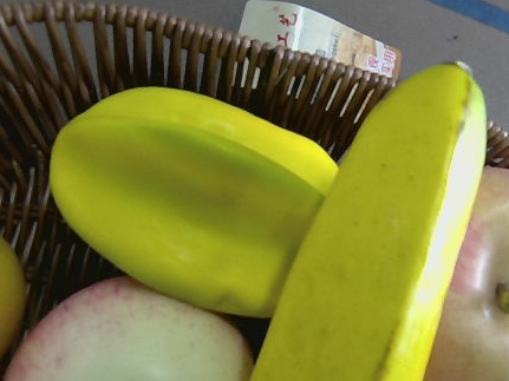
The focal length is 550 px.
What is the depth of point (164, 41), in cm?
18.8
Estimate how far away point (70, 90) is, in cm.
19.3
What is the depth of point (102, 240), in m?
0.157
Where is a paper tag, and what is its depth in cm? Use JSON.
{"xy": [292, 25], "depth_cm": 22.7}
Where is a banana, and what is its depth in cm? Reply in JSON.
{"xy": [335, 379], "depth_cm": 12.7}
